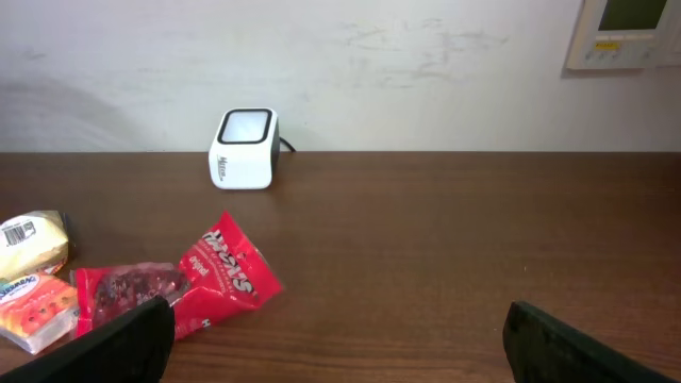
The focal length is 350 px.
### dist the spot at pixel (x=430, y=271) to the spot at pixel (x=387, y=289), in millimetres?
~52 millimetres

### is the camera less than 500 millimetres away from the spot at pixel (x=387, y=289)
Yes

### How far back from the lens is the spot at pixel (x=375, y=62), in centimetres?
~55.4 centimetres

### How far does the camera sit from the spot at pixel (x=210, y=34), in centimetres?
~54.6 centimetres

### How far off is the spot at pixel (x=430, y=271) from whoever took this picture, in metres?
~0.351 metres

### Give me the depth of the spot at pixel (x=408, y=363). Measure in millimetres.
~264 millimetres

